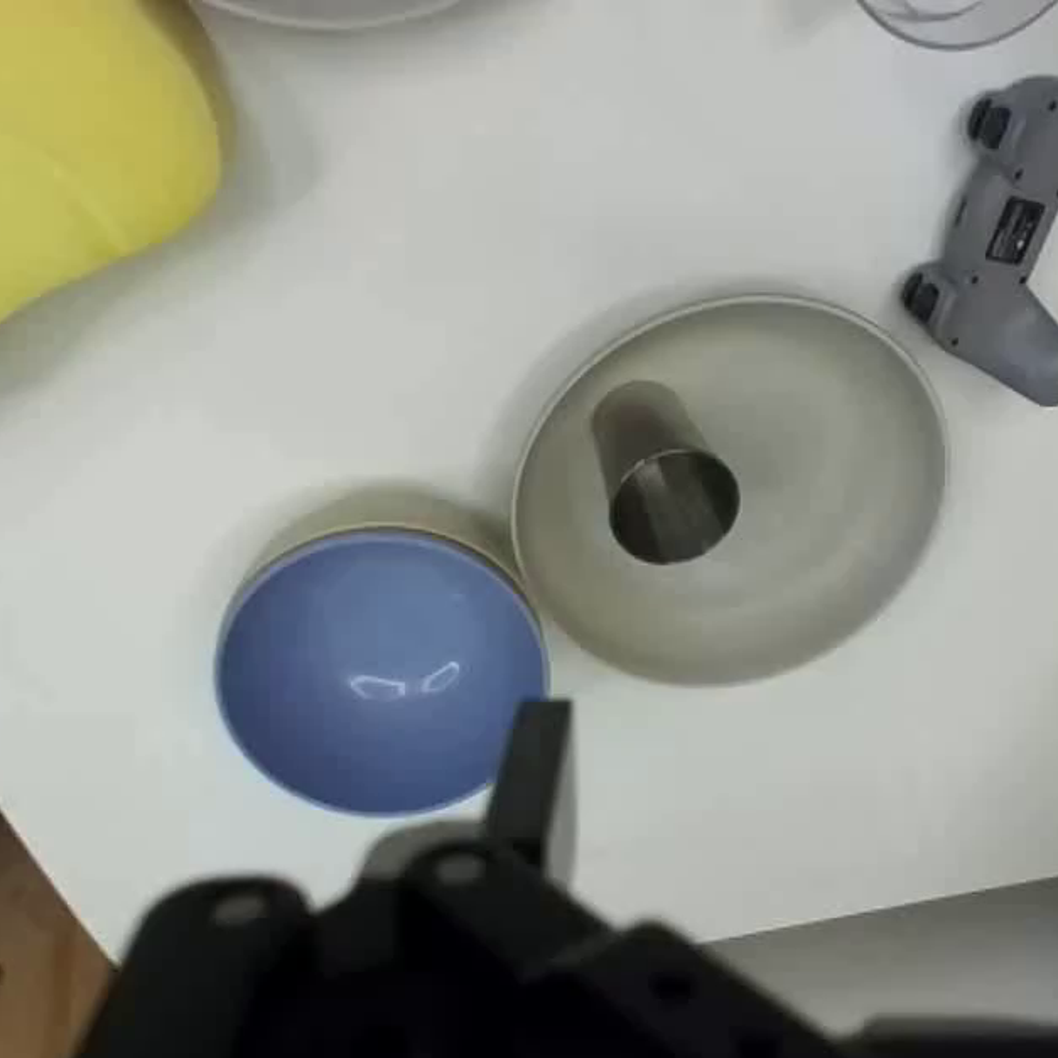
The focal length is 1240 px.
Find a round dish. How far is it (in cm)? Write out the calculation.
Position in the image: (805, 394)
Opposite edges: (587, 649), (876, 327)
Apparent size = sqrt((876 - 587)^2 + (649 - 327)^2) = 433 px
Physical size: about 21.8 cm
Depth = focal length * physical size / apparent size = 1240 * 21.8 / 433 = 62.4 cm
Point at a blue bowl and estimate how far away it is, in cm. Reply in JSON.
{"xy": [378, 647], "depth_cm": 62.3}
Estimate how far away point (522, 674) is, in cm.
59.9
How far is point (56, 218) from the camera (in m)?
0.45
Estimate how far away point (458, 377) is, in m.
0.59
